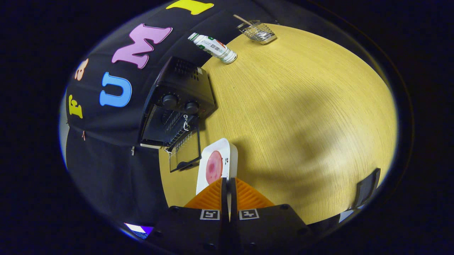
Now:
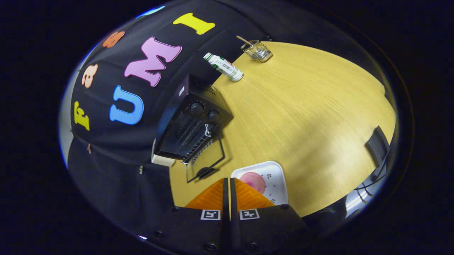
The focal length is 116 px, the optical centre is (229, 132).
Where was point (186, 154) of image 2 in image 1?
[170, 141]
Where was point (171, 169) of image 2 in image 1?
[160, 153]
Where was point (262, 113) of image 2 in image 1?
[248, 108]
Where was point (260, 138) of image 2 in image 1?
[241, 139]
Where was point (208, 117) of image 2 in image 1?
[185, 109]
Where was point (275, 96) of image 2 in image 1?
[268, 89]
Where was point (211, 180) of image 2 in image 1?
[192, 171]
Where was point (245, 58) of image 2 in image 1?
[243, 39]
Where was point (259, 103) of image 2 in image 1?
[247, 94]
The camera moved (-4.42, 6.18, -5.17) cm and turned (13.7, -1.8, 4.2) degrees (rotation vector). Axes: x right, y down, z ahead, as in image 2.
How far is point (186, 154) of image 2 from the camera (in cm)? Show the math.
Same point in image 1: (170, 141)
Lens distortion: too large to triangulate
Estimated depth ≈ 50.0 cm
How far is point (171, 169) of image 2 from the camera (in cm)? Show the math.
Same point in image 1: (160, 153)
Lens distortion: too large to triangulate
Estimated depth ≈ 74.9 cm
